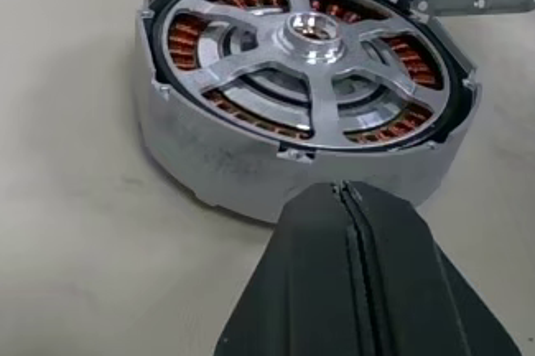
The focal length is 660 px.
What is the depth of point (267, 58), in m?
0.16
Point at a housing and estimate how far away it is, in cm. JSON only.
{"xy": [298, 101], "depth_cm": 15.9}
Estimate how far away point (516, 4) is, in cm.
18.7
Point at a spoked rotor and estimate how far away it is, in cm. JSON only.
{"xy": [313, 55], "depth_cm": 16.8}
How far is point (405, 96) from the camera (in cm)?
16.7
